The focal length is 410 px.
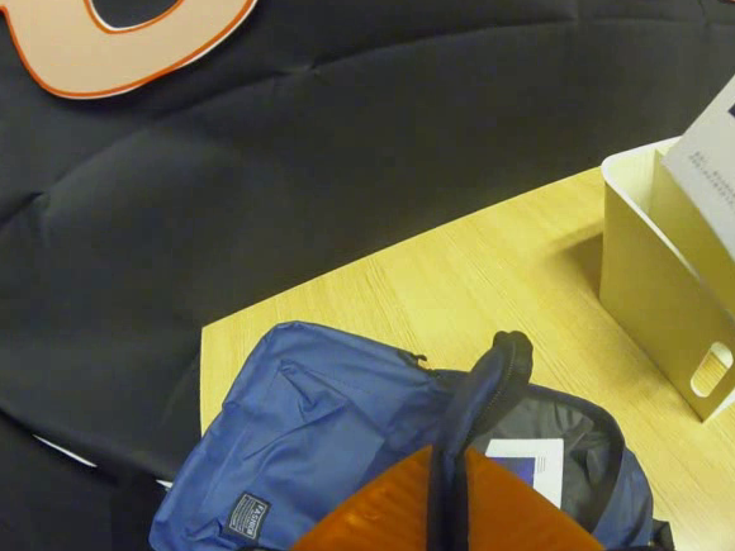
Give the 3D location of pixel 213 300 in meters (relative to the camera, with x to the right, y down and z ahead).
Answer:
(-0.233, 0.041, 0.579)

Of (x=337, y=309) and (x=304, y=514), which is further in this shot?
(x=337, y=309)

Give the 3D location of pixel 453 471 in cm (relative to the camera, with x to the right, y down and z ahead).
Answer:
(2.6, 7.3, 11.5)

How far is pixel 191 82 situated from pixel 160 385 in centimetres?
48.9

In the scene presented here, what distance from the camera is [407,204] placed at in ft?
1.78

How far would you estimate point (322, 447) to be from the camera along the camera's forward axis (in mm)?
297

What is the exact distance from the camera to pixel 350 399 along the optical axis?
12.79 inches

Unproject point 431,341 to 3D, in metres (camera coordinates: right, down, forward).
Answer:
(0.073, 0.087, 0.459)

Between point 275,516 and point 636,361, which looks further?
point 636,361

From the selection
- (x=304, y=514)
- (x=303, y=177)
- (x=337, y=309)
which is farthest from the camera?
(x=337, y=309)

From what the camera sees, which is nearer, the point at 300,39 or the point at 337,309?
the point at 300,39

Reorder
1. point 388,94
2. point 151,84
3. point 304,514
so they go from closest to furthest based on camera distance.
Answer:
1. point 304,514
2. point 151,84
3. point 388,94

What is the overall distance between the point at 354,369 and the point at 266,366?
0.274 feet

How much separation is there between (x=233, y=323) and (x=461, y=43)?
529 millimetres

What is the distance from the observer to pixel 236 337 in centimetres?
57.6

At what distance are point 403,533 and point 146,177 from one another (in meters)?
0.47

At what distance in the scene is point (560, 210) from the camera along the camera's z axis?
0.54 m

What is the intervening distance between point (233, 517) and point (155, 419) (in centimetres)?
39.2

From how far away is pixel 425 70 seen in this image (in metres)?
0.39

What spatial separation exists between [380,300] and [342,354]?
0.612 feet

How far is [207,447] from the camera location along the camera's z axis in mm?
313

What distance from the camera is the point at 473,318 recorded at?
1.523 feet

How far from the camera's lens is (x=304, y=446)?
0.30 m
